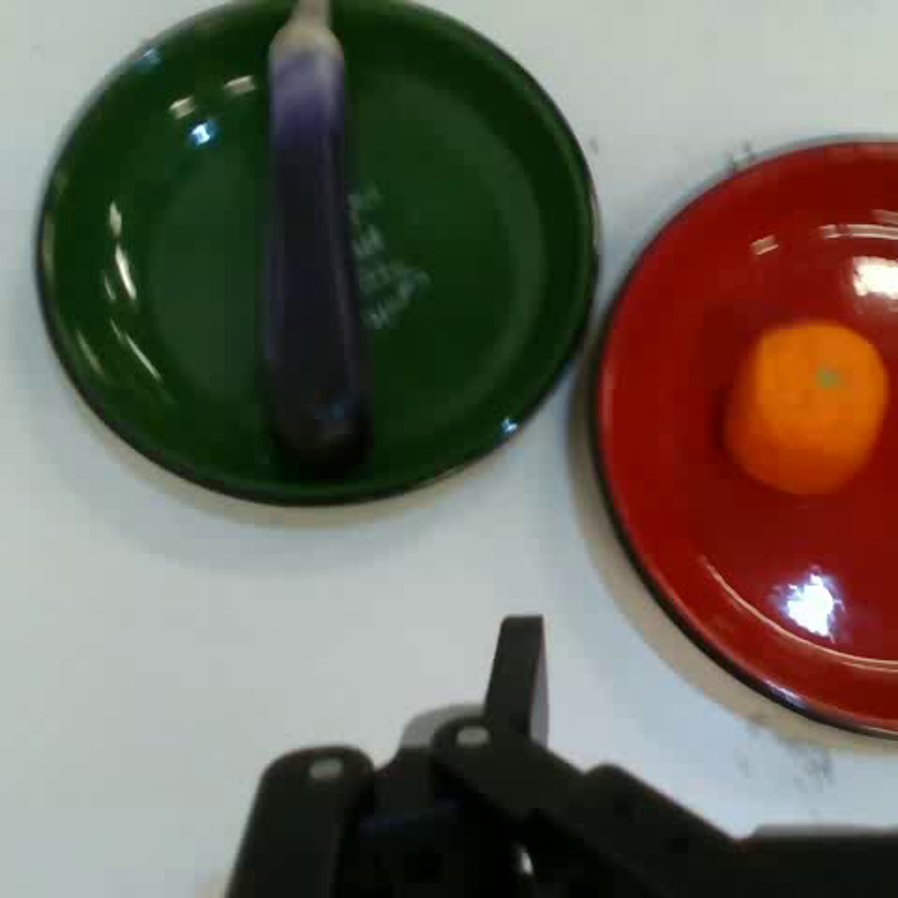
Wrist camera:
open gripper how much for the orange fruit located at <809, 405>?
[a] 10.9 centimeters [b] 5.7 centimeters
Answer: b
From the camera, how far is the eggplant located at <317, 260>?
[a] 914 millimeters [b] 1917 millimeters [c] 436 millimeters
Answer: c
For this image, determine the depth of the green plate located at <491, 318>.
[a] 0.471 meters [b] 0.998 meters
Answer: a
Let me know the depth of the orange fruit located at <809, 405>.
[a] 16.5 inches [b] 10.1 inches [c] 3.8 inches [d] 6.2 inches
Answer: a
